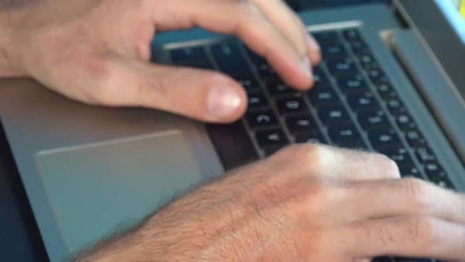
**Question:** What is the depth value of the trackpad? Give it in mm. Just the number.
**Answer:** 579

